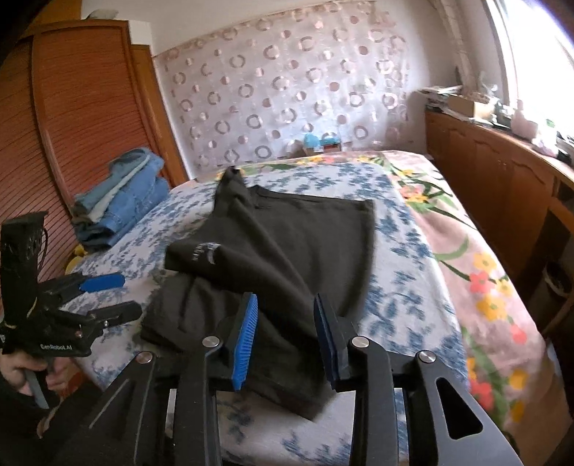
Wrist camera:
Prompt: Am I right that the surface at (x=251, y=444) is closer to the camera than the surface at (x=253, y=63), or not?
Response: yes

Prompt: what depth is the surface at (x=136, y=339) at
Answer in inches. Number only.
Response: 7.0

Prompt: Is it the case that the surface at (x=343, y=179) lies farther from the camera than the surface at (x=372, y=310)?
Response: yes

